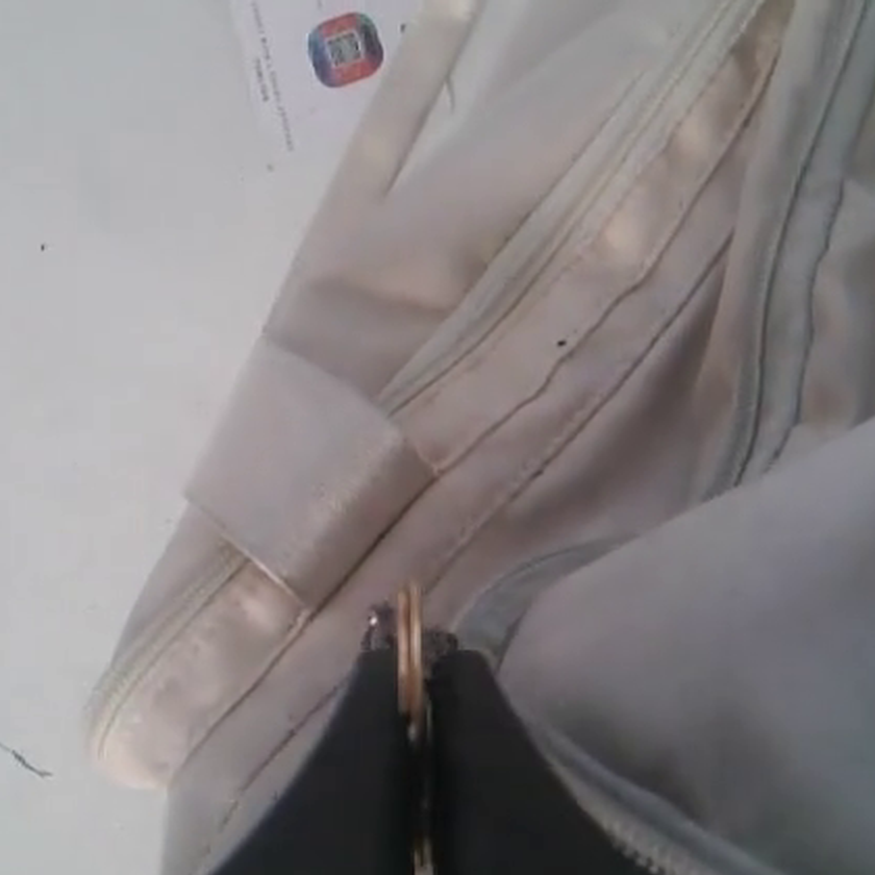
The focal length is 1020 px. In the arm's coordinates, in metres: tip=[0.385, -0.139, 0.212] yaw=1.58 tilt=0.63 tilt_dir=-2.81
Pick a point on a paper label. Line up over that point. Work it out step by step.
Paper label: at (344, 46)
Spot straight below the gripper: (560, 712)
Offset right in the image ≈ -0.066 m
Offset up in the image ≈ 0.224 m
Image right, in the arm's axes = (cos(yaw), sin(yaw)) = (cos(1.58), sin(1.58)) = (-0.009, 1.000)
Image up, in the arm's axes = (-sin(yaw), cos(yaw)) = (-1.000, -0.009)
Move = offset right * image right + offset up * image up = -0.066 * (-0.009, 1.000) + 0.224 * (-1.000, -0.009) = (-0.223, -0.068) m
Goal = tip + move = (0.385, -0.139) + (-0.223, -0.068) = (0.162, -0.207) m
Length of the move = sqrt((-0.223)^2 + (-0.068)^2) = 0.233 m
Lined up before the move (within 0.02 m)? 0.233 >= 0.02, so no
